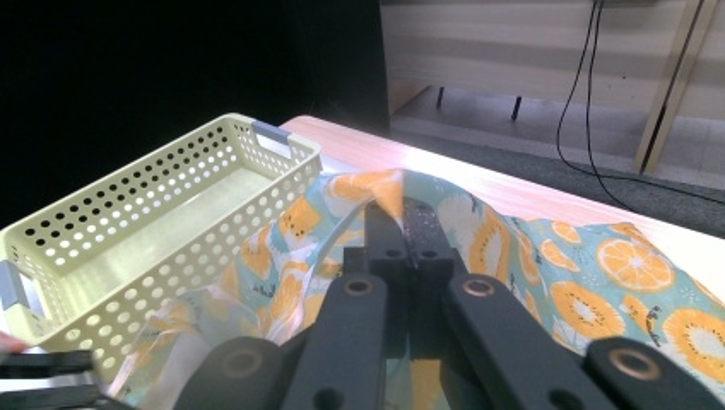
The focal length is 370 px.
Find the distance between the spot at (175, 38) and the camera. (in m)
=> About 1.001 m
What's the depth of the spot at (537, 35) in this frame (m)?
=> About 1.250 m
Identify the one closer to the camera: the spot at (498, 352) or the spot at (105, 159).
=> The spot at (498, 352)
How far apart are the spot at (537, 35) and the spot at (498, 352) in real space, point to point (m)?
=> About 1.455 m
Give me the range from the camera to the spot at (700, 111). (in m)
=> About 1.121 m
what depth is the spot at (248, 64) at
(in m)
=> About 1.204 m
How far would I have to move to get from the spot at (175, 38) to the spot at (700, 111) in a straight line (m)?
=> About 1.547 m
